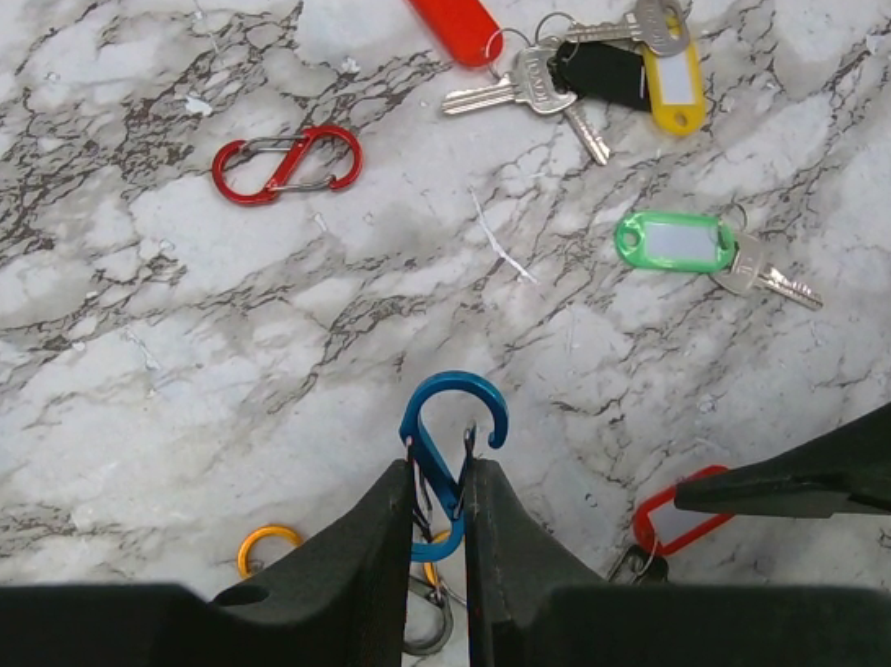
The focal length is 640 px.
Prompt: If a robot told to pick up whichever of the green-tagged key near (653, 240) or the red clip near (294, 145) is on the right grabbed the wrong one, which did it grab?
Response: The red clip

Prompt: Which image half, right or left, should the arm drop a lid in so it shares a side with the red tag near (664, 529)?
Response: Right

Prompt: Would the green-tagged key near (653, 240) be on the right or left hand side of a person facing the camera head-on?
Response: Left

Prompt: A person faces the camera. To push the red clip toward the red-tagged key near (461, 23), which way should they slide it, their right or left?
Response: Left

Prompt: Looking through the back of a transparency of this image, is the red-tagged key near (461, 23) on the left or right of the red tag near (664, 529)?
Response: Right

